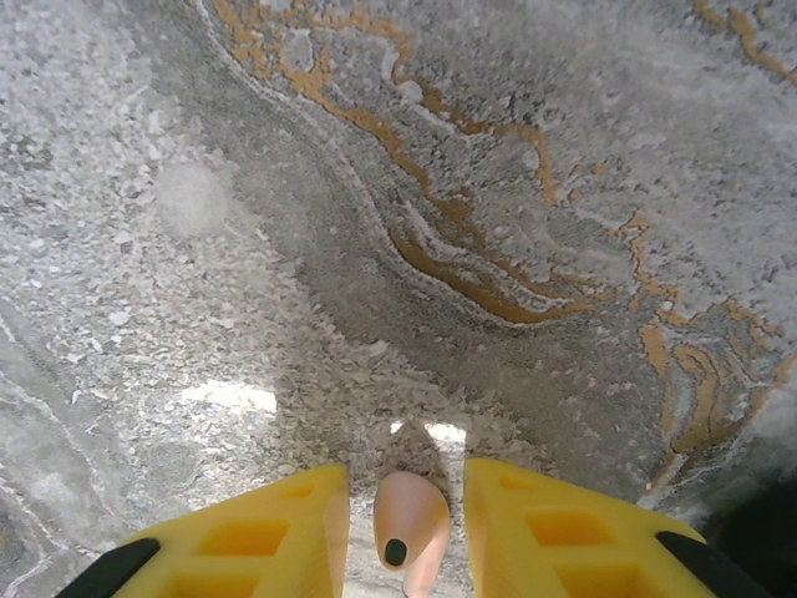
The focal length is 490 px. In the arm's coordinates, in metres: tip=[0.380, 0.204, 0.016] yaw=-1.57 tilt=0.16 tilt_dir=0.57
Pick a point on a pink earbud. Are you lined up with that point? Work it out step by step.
Pink earbud: at (411, 508)
Going straight down, the gripper lands at: (405, 483)
Offset right in the image: about 0.001 m
Offset up in the image: about -0.001 m
Image right, in the arm's axes = (cos(yaw), sin(yaw)) = (cos(-1.57), sin(-1.57)) = (0.001, -1.000)
Image up, in the arm's axes = (-sin(yaw), cos(yaw)) = (1.000, 0.001)
Move = offset right * image right + offset up * image up = 0.001 * (0.001, -1.000) + (-0.001) * (1.000, 0.001) = (-0.001, -0.001) m
Target = tip + move = (0.380, 0.204) + (-0.001, -0.001) = (0.379, 0.203) m
Length of the move = sqrt((-0.001)^2 + (-0.001)^2) = 0.001 m
Lined up (within 0.02 m)? 0.001 < 0.02, so yes
